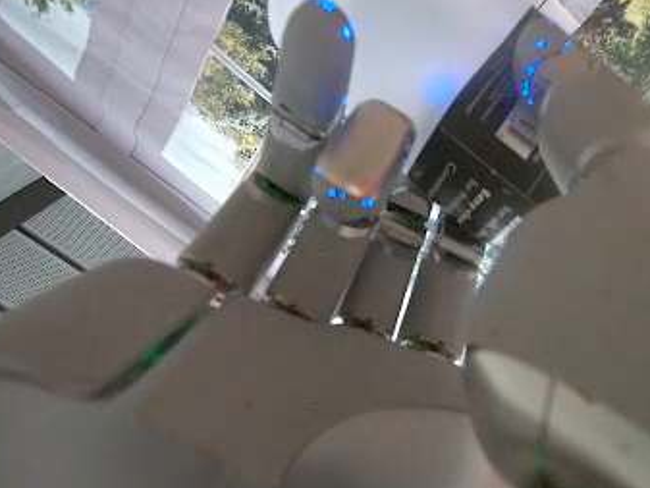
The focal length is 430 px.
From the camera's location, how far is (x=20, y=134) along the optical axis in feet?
2.642

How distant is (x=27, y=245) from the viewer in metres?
1.453

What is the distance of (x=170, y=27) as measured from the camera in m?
0.611

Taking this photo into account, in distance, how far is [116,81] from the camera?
2.269 feet

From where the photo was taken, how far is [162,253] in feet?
2.649

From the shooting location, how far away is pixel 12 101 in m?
0.775

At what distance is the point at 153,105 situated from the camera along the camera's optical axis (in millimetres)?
689

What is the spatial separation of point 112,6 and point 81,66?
0.369 feet

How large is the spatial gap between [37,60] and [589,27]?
0.761m

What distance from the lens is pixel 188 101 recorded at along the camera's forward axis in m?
0.662

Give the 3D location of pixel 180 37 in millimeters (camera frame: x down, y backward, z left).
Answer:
(-253, -613, 183)

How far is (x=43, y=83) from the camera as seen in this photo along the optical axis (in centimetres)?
74.6

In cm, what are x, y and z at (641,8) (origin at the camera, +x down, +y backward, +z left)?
(-22.9, -38.5, -33.1)

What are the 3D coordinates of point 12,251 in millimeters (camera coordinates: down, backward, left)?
(14, -1429, 842)
